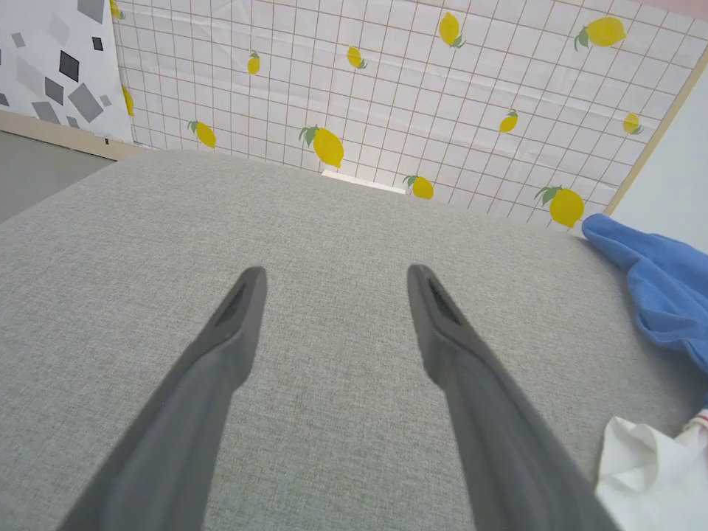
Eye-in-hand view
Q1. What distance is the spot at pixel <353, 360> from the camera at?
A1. 20.5 centimetres

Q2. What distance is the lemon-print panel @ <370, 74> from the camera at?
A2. 76.8 centimetres

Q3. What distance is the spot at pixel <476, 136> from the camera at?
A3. 81.0 centimetres

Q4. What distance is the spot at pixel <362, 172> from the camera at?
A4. 90.2 centimetres

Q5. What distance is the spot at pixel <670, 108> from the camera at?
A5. 71.9 centimetres

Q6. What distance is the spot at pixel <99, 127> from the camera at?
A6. 94.5 centimetres

